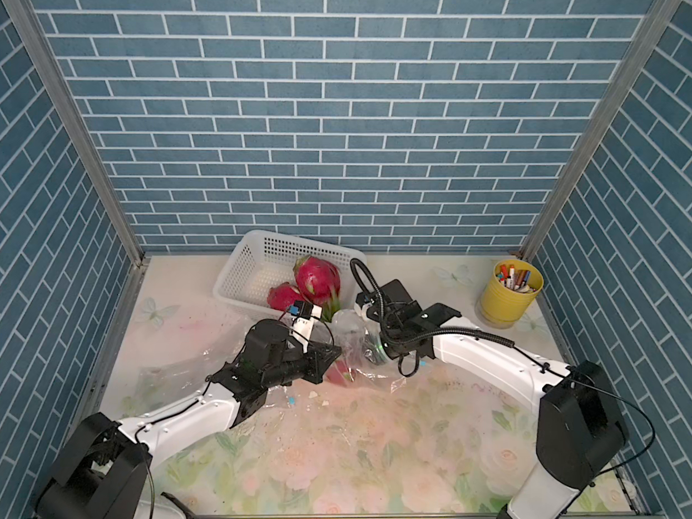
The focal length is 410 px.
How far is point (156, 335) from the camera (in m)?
1.058
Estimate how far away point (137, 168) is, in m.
1.041
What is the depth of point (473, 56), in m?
0.844
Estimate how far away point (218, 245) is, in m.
1.250
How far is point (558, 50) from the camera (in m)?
0.840
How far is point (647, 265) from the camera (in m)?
0.822
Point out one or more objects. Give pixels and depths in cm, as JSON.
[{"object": "yellow pen cup", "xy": [512, 285], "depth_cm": 102.8}]
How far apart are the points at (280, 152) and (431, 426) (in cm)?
73.5
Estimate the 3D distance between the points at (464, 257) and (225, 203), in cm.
74.2
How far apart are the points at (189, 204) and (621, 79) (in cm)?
104.6
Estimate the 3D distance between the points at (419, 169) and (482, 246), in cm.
36.6
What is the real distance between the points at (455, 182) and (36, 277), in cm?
100.0
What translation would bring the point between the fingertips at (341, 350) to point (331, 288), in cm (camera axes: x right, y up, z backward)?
-1.3, 12.5, -17.3
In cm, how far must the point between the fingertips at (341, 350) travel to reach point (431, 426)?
28.3
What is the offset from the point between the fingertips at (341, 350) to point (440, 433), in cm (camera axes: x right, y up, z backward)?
22.2, -19.1, -7.0
